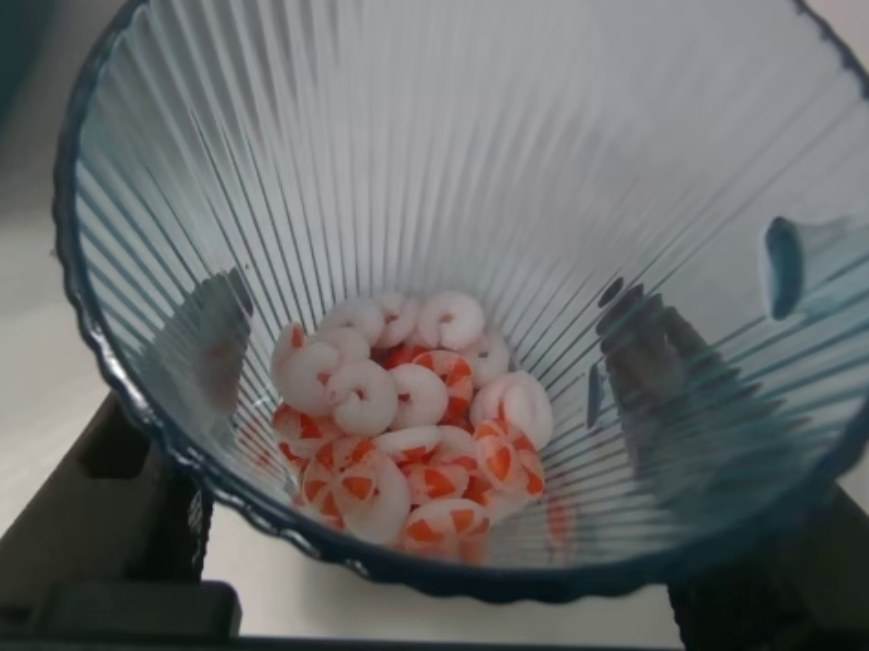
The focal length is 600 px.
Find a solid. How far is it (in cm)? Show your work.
Pixel: (404, 422)
Endpoints: (417, 365), (419, 425)
Span in the image = √((419 − 417)² + (425 − 365)²) = 60 px
Physical span ≈ 1.4 cm
Depth = focal length × physical span ÷ span in the image = 600 × 1.4 ÷ 60 = 14.0 cm
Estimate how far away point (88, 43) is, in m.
0.206
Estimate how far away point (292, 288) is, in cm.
14.3
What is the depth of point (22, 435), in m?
0.151
